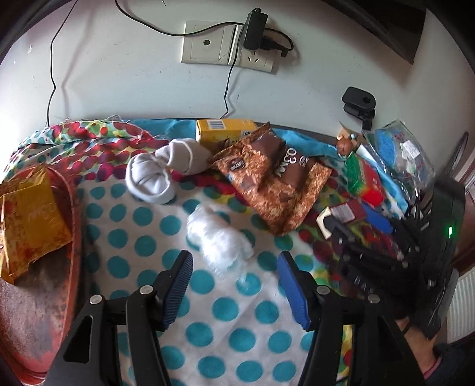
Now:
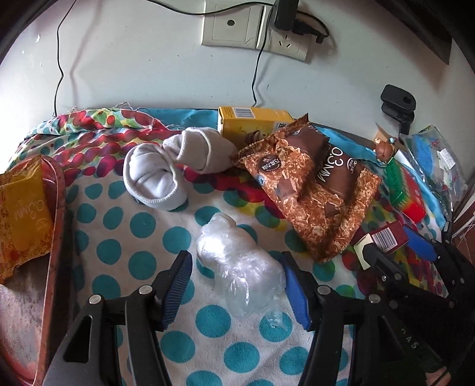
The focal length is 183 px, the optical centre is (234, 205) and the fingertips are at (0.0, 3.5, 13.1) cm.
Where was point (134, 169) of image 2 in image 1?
[136, 174]
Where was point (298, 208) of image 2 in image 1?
[258, 196]
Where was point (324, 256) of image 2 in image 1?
[281, 231]
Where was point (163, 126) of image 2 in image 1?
[150, 137]
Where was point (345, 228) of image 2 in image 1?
[298, 210]
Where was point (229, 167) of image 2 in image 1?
[206, 169]
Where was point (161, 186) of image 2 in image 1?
[157, 186]
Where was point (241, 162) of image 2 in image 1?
[215, 165]
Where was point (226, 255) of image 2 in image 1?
[208, 235]
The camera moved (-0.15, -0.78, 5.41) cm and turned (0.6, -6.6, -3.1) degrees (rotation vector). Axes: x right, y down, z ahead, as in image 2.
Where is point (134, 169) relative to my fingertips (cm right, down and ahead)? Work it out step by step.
Same point in image 1: (136, 174)
Lens distortion: large, but it mostly cancels out here
Corrected for the turn = (136, 174) rotated by (-0.6, 6.6, 3.1) degrees = (163, 173)
Shift in x = 163 - 134 = 29 px
Pixels from centre = 163 - 234 = -71 px
Depth = (focal length · move right - pixels from centre · move ahead) / shift = (183 · (-0.15) - (-71) · 5.41) / 29 = (-27.45 - (-384.11)) / 29 = 356.66 / 29 = 12.3 cm
Right of the camera ≈ -7.6 cm
Down from the camera ≈ -2.7 cm
From the fingertips = (right, down, depth) - fingertips = (-7.6, -2.7, 12.3) - (0.0, 3.5, 13.1) = (-7.6, -6.2, -0.8) cm
If I closed now, would that point be between the fingertips? no
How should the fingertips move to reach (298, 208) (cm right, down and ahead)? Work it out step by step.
Same point in image 1: (258, 196)
Lens distortion: too large to triangulate
Depth ≈ 14.0 cm
Right of the camera ≈ 5.1 cm
Down from the camera ≈ 0.2 cm
From the fingertips = (right, down, depth) - fingertips = (5.1, 0.2, 14.0) - (0.0, 3.5, 13.1) = (5.1, -3.3, 0.9) cm
If I closed now, would that point be between the fingertips? no
